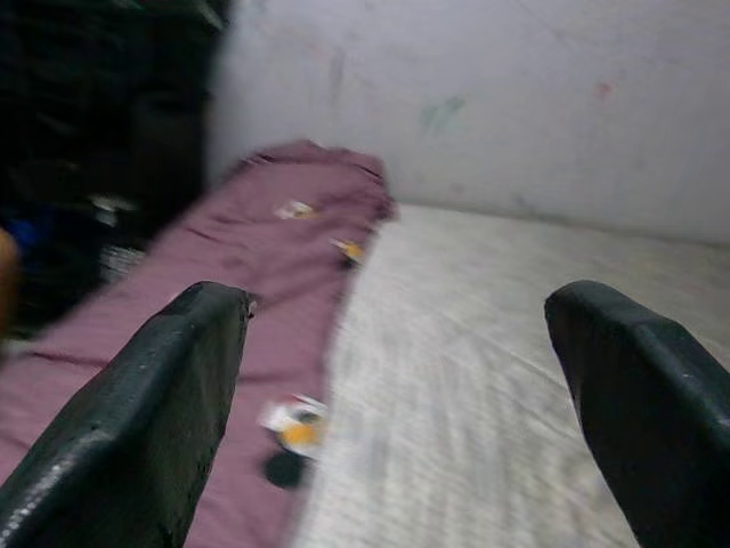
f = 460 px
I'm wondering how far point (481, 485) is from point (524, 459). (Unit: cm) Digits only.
7.4

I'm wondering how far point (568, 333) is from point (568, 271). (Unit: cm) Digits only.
107.3

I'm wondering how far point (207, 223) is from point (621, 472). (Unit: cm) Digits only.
104.7

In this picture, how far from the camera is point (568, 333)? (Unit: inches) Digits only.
3.8

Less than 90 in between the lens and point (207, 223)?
Yep.

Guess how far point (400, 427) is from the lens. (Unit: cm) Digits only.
60.0

